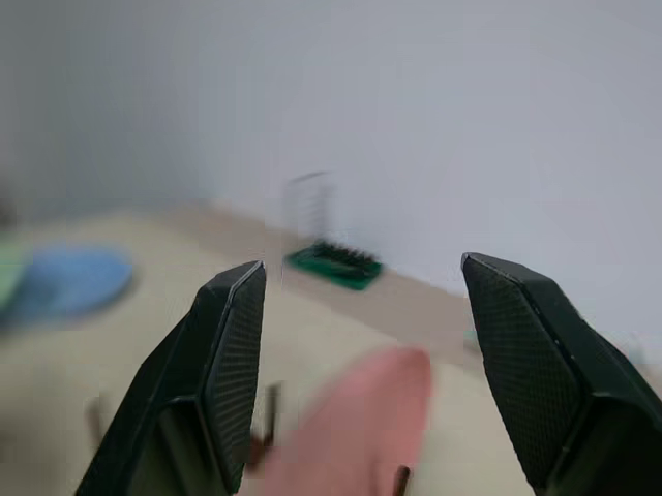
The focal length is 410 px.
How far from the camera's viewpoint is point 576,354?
61 mm

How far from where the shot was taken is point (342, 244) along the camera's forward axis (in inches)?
30.87

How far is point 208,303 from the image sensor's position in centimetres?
7.3

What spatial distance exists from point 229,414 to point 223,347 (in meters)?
0.012

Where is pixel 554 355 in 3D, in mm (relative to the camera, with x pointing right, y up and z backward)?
(35, -17, -63)

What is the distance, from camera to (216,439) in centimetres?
6.3

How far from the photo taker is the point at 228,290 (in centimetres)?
7.5

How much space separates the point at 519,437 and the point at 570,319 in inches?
0.94

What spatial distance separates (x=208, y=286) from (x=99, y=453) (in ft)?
0.104

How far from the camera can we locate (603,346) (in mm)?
62

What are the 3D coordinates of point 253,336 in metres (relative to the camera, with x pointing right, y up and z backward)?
(-0.015, -0.019, -0.086)

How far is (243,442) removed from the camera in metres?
0.076

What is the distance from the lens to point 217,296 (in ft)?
0.243

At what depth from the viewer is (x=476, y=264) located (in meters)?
0.095

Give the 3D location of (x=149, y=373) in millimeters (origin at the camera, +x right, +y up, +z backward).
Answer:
(-27, -19, -62)
